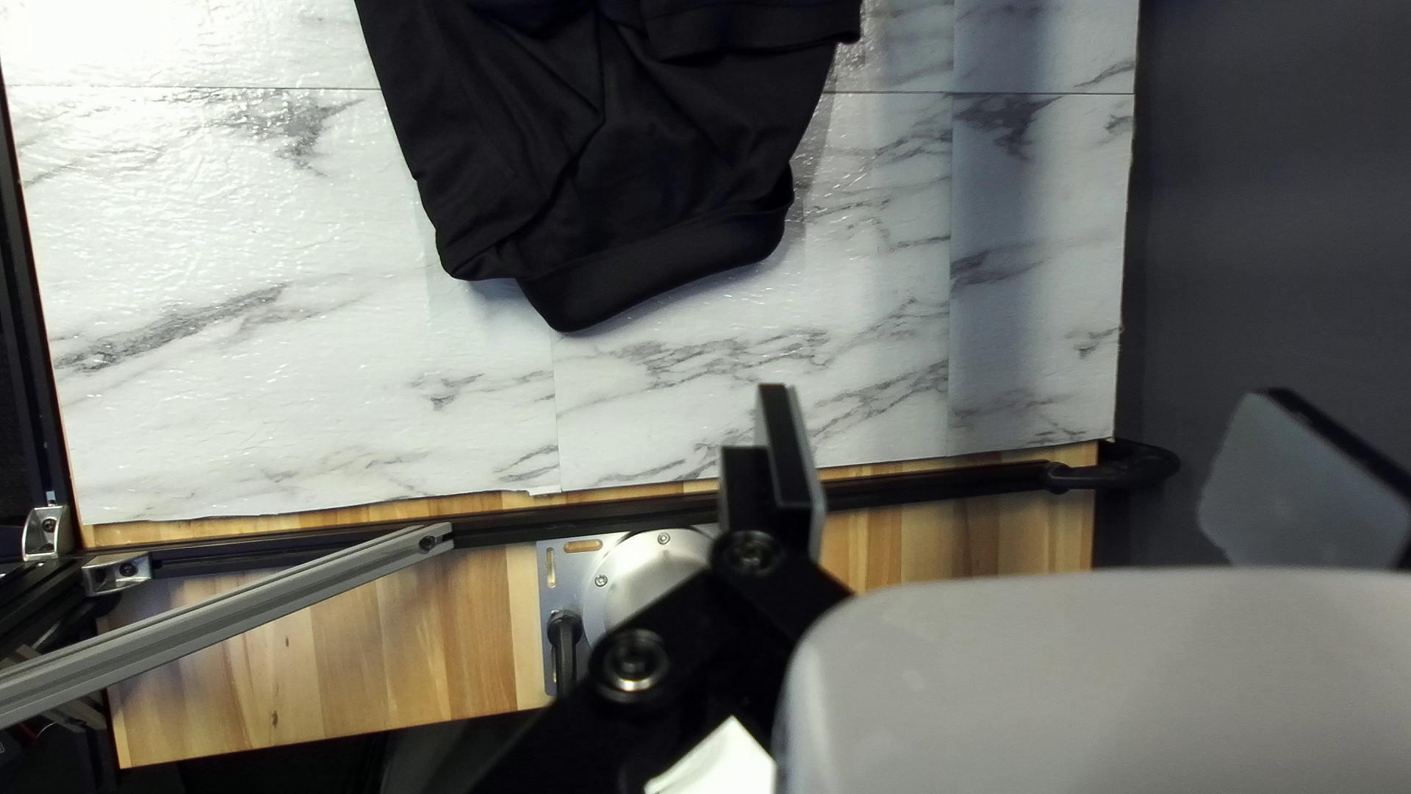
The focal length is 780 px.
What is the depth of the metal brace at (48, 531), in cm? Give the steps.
Physical size ~ 3.5 cm
Endpoints: (48, 505), (48, 560)
Size in pixels = 560 - 505 = 55 px
Distance = focal length * physical size / size in pixels = 780 * 3.5 / 55 = 49.6 cm
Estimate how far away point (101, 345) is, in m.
0.482
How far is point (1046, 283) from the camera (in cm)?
61.4
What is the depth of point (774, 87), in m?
0.531
